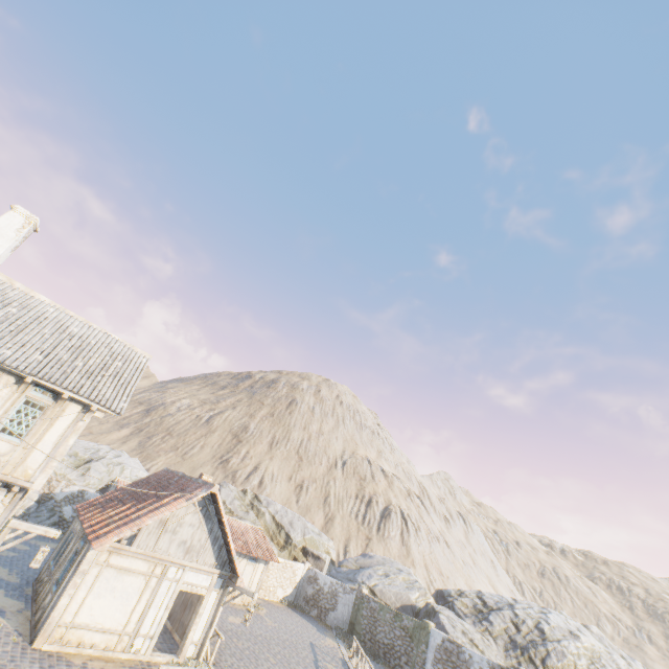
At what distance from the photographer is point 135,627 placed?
12.2 meters

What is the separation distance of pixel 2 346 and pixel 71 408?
2889 mm

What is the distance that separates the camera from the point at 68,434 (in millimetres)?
11742

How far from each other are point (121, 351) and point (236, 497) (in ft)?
91.0

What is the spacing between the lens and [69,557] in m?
13.1

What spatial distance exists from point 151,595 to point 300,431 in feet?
213

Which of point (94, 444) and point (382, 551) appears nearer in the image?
point (94, 444)

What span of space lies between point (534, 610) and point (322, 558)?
19.0m

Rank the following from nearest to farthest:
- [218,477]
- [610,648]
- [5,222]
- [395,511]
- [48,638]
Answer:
[48,638]
[5,222]
[610,648]
[218,477]
[395,511]

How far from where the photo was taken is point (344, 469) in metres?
69.5

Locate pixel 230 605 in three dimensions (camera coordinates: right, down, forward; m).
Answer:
(-6.90, 17.99, 22.19)

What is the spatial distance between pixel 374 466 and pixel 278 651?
59901 millimetres

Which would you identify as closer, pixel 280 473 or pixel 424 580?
pixel 424 580

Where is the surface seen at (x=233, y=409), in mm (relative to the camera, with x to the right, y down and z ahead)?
(-23654, 17526, 78438)

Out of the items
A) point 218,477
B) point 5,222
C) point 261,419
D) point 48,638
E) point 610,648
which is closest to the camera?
point 48,638

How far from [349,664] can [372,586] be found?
8.99 meters

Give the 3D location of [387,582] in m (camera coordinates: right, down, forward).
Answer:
(4.56, 21.45, 28.91)

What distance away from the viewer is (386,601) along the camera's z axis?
27.3 m

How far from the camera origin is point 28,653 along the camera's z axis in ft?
33.5

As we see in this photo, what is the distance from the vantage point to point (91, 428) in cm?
6347

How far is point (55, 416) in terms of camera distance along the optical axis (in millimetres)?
11617

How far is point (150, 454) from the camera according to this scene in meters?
57.5

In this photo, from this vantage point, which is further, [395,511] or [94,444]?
[395,511]
